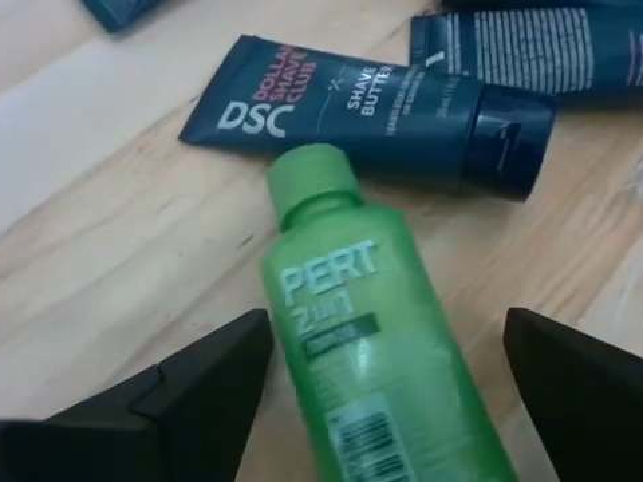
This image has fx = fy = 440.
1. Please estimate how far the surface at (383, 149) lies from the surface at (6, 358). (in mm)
104 mm
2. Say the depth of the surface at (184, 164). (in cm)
12.6 cm
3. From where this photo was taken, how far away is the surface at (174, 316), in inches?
4.3 in
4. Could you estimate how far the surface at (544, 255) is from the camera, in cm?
11.4 cm
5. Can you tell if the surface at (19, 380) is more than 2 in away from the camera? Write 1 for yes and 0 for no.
1
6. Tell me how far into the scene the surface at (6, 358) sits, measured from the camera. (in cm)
10.8 cm
